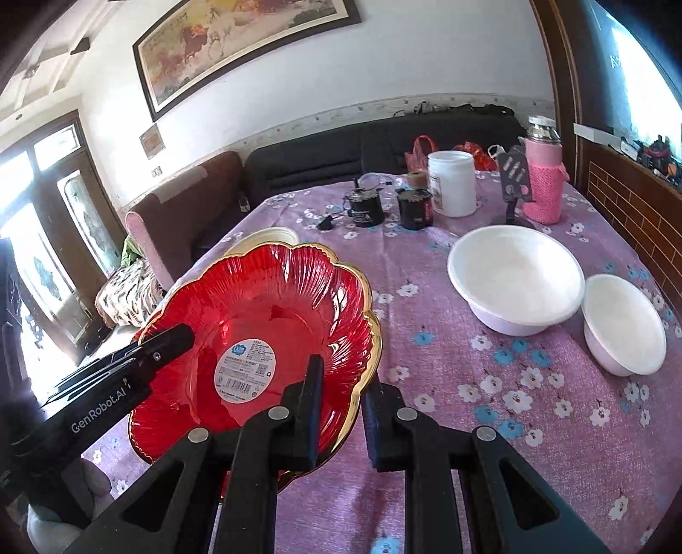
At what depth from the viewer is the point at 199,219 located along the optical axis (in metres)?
1.401

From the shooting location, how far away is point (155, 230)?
111.8 cm

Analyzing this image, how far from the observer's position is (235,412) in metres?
0.136

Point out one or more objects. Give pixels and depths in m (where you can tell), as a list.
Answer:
- small white round bowl (624, 323)
- large white smooth round bowl (516, 280): 0.260 m
- pink knit-sleeved flask (543, 187): 0.300 m

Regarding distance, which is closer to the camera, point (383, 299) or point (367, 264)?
point (383, 299)

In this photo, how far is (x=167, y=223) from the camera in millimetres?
1183

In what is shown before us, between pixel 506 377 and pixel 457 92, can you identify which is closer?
pixel 506 377

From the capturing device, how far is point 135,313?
160.3 cm

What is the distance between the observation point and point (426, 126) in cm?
116.0

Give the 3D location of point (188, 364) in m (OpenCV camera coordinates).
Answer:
(-0.102, 0.048, 0.154)

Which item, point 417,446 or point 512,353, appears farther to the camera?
point 512,353

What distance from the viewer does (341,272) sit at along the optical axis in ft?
0.473

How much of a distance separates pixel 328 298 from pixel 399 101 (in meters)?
1.693

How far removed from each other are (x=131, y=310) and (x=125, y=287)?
0.210 metres

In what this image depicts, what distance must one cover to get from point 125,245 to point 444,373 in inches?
115.74

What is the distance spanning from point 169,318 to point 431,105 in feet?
5.626

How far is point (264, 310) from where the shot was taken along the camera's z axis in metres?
0.168

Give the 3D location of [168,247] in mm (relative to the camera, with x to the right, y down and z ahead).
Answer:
(-931, -258, 1217)
